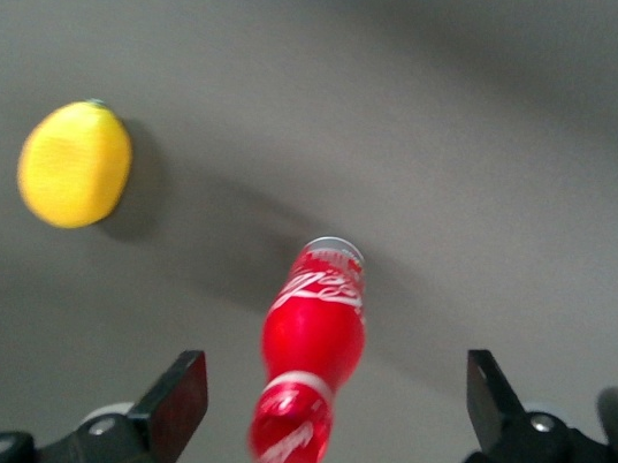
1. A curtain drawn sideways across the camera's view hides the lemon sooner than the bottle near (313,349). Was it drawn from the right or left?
left
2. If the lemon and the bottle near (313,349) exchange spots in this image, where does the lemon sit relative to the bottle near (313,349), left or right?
right
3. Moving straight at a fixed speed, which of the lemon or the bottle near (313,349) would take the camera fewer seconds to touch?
the bottle
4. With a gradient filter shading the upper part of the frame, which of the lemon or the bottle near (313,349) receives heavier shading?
the lemon
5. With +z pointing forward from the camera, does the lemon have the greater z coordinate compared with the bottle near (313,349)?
yes
